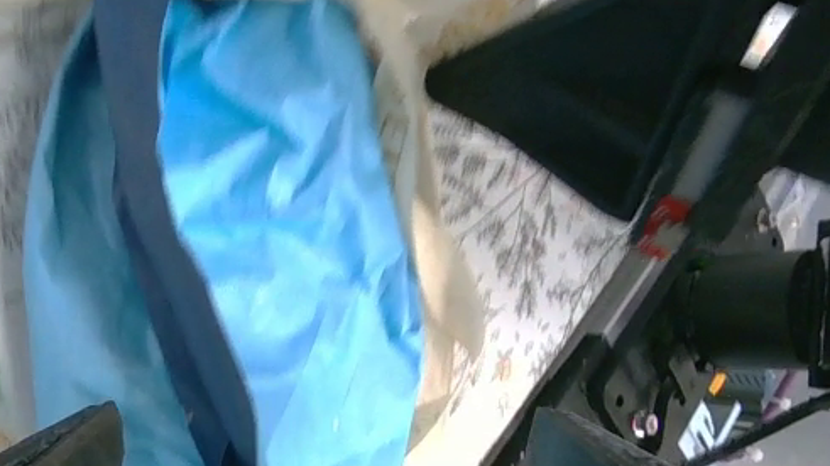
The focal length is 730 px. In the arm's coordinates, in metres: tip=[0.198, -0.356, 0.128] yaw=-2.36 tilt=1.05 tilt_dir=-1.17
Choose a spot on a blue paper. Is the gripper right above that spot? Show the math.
Blue paper: at (276, 176)
Where the gripper would land: (229, 419)
Offset right in the picture ~ 0.015 m
Offset up in the picture ~ 0.067 m
Picture right, in the arm's axes = (cos(yaw), sin(yaw)) = (cos(-2.36), sin(-2.36)) = (-0.710, -0.704)
Picture up, in the arm's axes = (-sin(yaw), cos(yaw)) = (0.704, -0.710)
Move = offset right * picture right + offset up * picture up = 0.015 * (-0.710, -0.704) + 0.067 * (0.704, -0.710) = (0.037, -0.058) m
New position = tip + move = (0.198, -0.356) + (0.037, -0.058) = (0.235, -0.414) m
Distance to move = sqrt(0.037**2 + (-0.058)**2) = 0.069 m
Lined up (within 0.02 m)? 0.069 >= 0.02, so no
